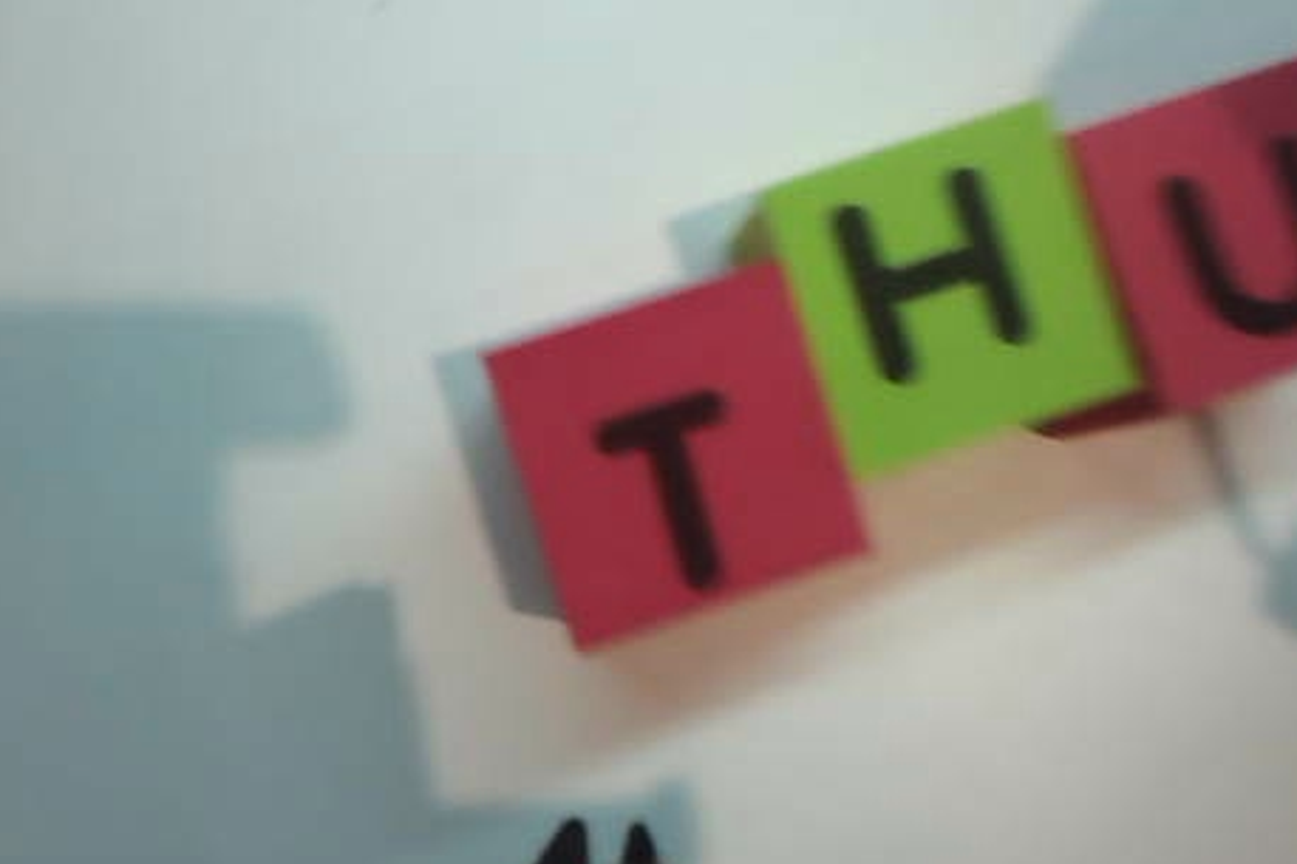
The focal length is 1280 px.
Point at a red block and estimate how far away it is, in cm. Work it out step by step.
Position in the image: (666, 420)
Edges: (630, 309), (725, 600)
Apparent span = sqrt((725 - 630)^2 + (600 - 309)^2) = 306 px
Actual span: about 4.8 cm
Depth = focal length * actual span / apparent span = 1280 * 4.8 / 306 = 20.1 cm
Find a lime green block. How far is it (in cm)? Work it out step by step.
Position in the image: (989, 364)
Edges: (888, 147), (982, 436)
Apparent span = sqrt((982 - 888)^2 + (436 - 147)^2) = 304 px
Actual span: about 4.9 cm
Depth = focal length * actual span / apparent span = 1280 * 4.9 / 304 = 20.6 cm
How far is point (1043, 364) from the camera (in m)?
0.207
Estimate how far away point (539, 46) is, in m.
0.252
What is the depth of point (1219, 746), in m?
0.257
